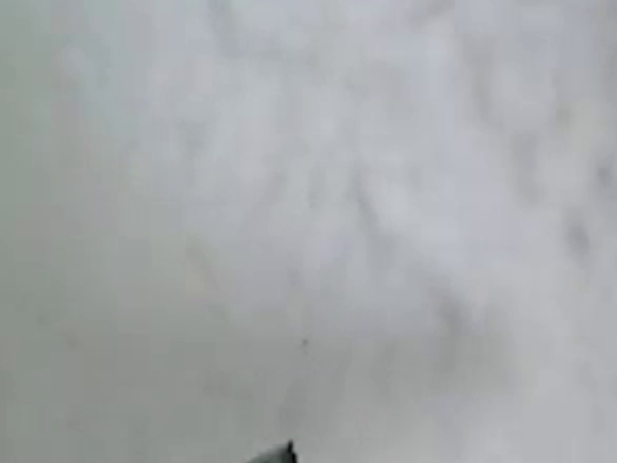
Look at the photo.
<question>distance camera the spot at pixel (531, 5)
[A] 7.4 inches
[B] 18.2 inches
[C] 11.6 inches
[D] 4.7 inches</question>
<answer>[A] 7.4 inches</answer>
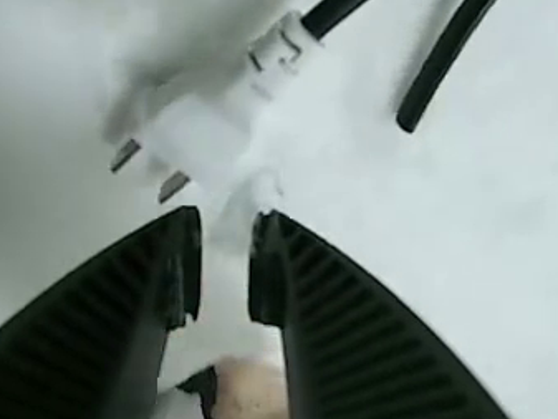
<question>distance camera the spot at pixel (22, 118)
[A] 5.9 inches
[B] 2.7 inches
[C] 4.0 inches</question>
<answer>[A] 5.9 inches</answer>
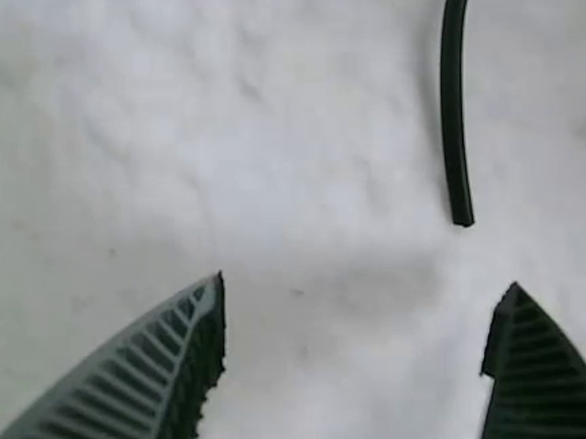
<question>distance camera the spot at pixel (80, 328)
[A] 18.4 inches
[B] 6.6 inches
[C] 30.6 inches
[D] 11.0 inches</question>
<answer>[B] 6.6 inches</answer>
